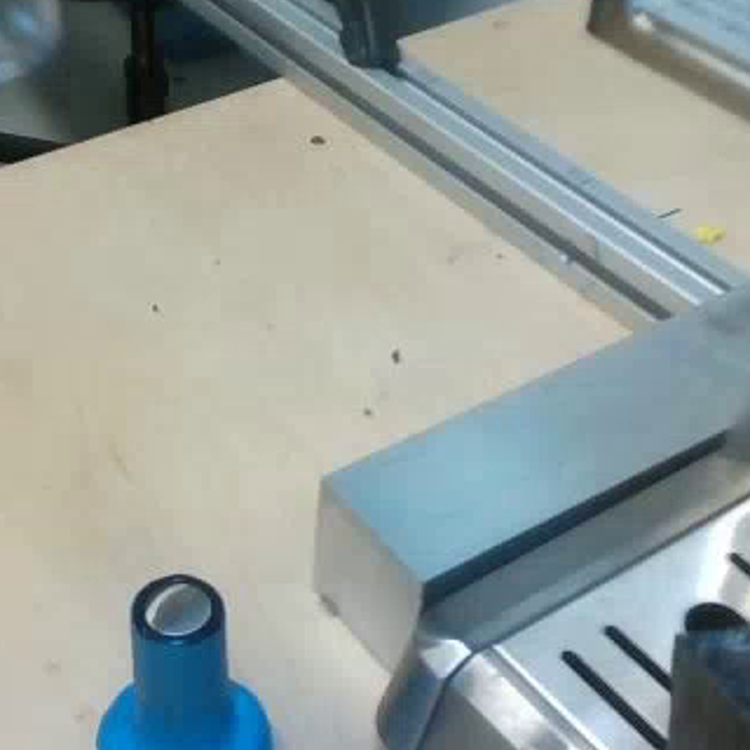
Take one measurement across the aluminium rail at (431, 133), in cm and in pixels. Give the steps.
Real size ≈ 3.9 cm
Opposite edges: (408, 167), (460, 92)
Size in the image = √((460 - 408)² + (167 - 92)²) = 91 px
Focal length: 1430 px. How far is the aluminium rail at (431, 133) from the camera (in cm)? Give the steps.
Distance from the camera = focal length × real size / size in the image = 1430 × 3.9 / 91 = 61.3 cm
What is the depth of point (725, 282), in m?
0.535
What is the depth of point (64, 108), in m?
2.066
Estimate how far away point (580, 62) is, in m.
0.714
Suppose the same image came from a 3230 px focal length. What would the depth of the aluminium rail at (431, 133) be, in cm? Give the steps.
Distance from the camera = focal length × real size / size in the image = 3230 × 3.9 / 91 = 138.4 cm
